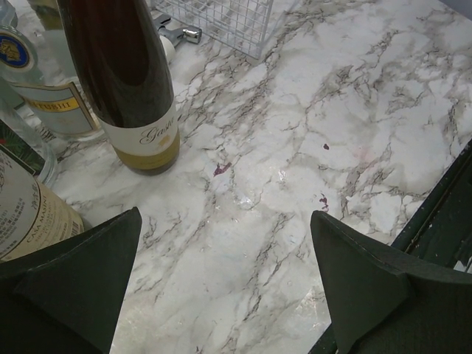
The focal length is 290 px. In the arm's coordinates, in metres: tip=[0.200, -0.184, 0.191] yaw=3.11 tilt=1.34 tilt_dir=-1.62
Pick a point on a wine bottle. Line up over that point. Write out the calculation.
Wine bottle: pixel (115, 46)
Spot straight below the gripper: (216, 273)
Gap right in the picture ≈ -0.077 m
Gap up in the picture ≈ 0.118 m
Picture right, in the arm's axes = (cos(yaw), sin(yaw)) = (cos(3.11), sin(3.11)) = (-1.000, 0.032)
Picture up, in the arm's axes = (-sin(yaw), cos(yaw)) = (-0.032, -1.000)
Move = gap right · picture right + gap up · picture up = -0.077 · (-1.000, 0.032) + 0.118 · (-0.032, -1.000) = (0.073, -0.120) m
Target = tip + move = (0.200, -0.184) + (0.073, -0.120) = (0.273, -0.304) m
Length of the move = √(0.073² + (-0.120)²) = 0.140 m
Already lined up (within 0.02 m)? 0.140 ≥ 0.02, so no
